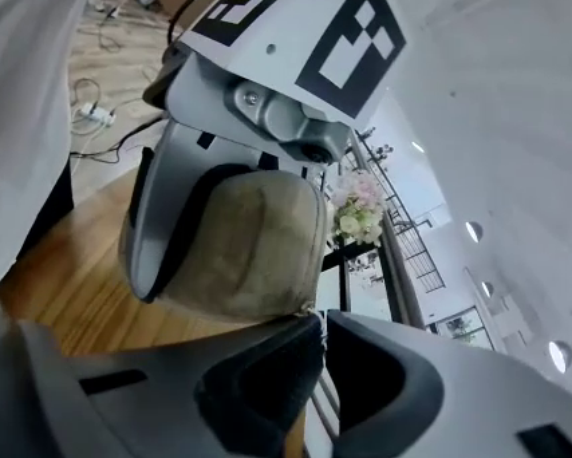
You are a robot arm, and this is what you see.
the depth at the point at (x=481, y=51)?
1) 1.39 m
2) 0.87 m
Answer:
1
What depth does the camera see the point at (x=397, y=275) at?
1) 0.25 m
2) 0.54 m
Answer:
2
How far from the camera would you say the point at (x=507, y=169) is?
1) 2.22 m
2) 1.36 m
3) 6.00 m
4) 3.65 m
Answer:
1
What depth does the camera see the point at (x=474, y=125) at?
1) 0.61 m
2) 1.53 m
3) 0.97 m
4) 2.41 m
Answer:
4
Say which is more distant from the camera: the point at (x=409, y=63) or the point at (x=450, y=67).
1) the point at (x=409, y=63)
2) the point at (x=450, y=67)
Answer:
1
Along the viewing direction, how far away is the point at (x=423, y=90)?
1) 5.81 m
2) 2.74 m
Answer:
2
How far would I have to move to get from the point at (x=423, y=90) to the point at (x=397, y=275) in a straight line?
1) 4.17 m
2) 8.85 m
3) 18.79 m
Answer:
1
